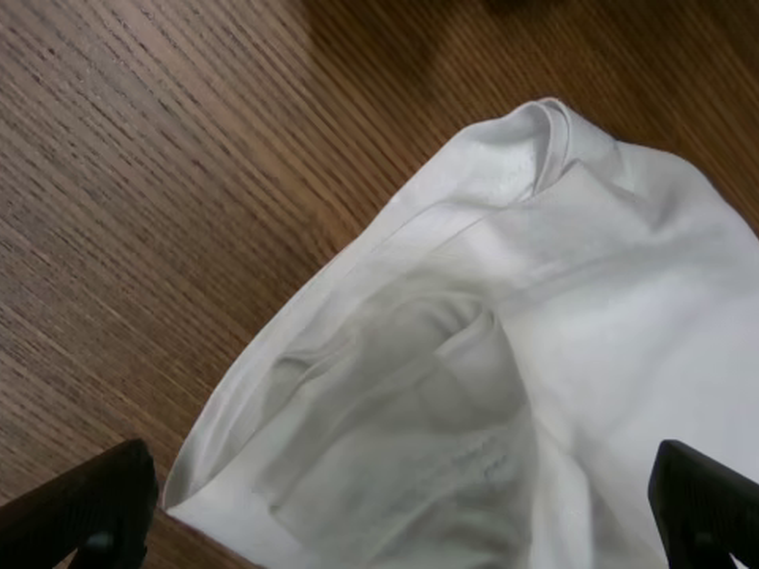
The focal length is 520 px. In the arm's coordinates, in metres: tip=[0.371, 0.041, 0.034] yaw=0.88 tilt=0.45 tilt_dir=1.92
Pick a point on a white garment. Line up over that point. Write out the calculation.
White garment: at (558, 253)
Going straight down, the gripper lands at: (363, 399)
Gap right in the picture ≈ 0.054 m
Gap up in the picture ≈ 0.040 m
Picture right, in the arm's axes = (cos(yaw), sin(yaw)) = (cos(0.88), sin(0.88)) = (0.637, 0.771)
Picture up, in the arm's axes = (-sin(yaw), cos(yaw)) = (-0.771, 0.637)
Move = gap right × picture right + gap up × picture up = 0.054 × (0.637, 0.771) + 0.040 × (-0.771, 0.637) = (0.004, 0.067) m
New position = tip + move = (0.371, 0.041) + (0.004, 0.067) = (0.375, 0.108) m
Length of the move = √(0.004² + 0.067²) = 0.067 m
Already lined up (within 0.02 m)? 0.067 ≥ 0.02, so no
